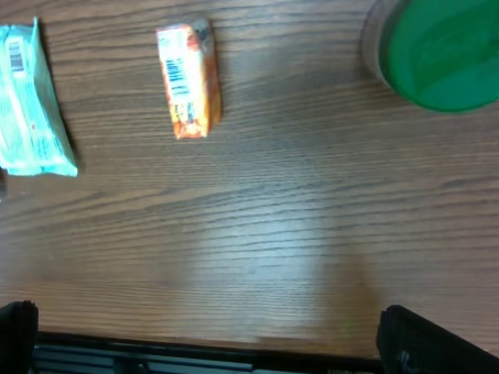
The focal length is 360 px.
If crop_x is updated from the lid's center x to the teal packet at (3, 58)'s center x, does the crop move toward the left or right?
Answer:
Left.
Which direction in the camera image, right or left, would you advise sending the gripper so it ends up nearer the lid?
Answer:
Right.
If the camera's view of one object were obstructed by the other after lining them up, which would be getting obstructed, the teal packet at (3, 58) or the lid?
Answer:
The teal packet.
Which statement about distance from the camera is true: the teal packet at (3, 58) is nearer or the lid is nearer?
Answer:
The lid is nearer.
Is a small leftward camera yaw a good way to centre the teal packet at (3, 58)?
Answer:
Yes.
